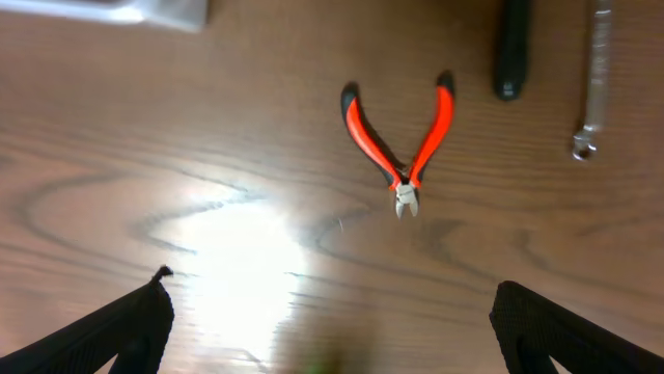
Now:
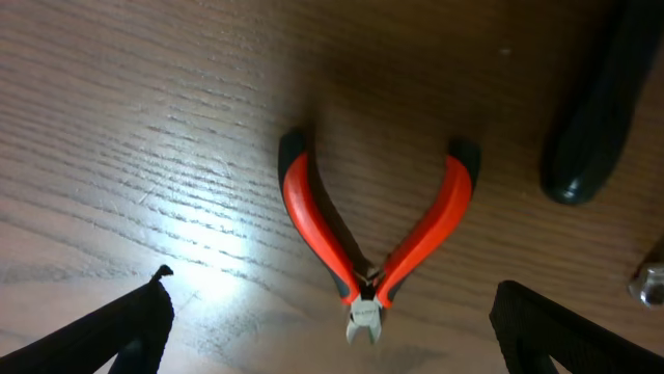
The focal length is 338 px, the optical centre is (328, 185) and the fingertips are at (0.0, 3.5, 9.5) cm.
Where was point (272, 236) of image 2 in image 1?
[339, 156]
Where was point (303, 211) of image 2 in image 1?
[360, 135]
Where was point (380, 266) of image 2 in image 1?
[409, 165]
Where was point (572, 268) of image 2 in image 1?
[530, 147]
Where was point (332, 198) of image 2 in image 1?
[373, 126]
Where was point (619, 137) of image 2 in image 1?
[523, 57]
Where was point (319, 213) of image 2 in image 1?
[368, 136]
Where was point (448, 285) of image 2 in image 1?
[454, 171]
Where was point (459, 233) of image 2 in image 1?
[452, 134]
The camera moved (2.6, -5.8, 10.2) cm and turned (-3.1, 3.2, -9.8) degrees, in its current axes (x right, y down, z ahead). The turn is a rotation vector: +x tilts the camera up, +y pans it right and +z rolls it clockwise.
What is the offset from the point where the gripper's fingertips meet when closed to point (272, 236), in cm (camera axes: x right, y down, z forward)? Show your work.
In image 1: (339, 156)
Lens distortion: small
Without the rotation = (339, 156) rotated by (3.1, -3.2, 9.8) degrees = (327, 138)
Parallax in y = 138 - 236 = -98 px
Pixels from centre = 138 - 185 = -47 px
Depth = (focal length * move down - pixels from centre * move ahead) / parallax = (338 * (-5.8) - (-47) * 10.2) / (-98) = (-1960.4 - (-479.4)) / (-98) = -1481 / (-98) = 15.1 cm
Right of the camera = (x - centre x) * depth / focal length = (272 - 328) * 15.1 / 338 = -2.5 cm
Down from the camera = (y - centre y) * depth / focal length = (236 - 185) * 15.1 / 338 = 2.3 cm
Offset = (right, down, depth) - fingertips = (-2.5, 2.3, 15.1) - (0.0, 3.5, 9.5) = (-2.5, -1.2, 5.6) cm
If I closed now, would that point be between the fingertips? no
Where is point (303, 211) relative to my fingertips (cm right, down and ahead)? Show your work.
In image 1: (360, 135)
Lens distortion: small
Without the rotation = (360, 135) rotated by (3.1, -3.2, 9.8) degrees = (351, 121)
Parallax in y = 121 - 211 = -90 px
Pixels from centre = 121 - 185 = -64 px
Depth = (focal length * move down - pixels from centre * move ahead) / parallax = (338 * (-5.8) - (-64) * 10.2) / (-90) = (-1960.4 - (-652.8)) / (-90) = -1307.6 / (-90) = 14.5 cm
Right of the camera = (x - centre x) * depth / focal length = (303 - 328) * 14.5 / 338 = -1.1 cm
Down from the camera = (y - centre y) * depth / focal length = (211 - 185) * 14.5 / 338 = 1.1 cm
Offset = (right, down, depth) - fingertips = (-1.1, 1.1, 14.5) - (0.0, 3.5, 9.5) = (-1.1, -2.4, 5.0) cm
If I closed now, would that point be between the fingertips? no
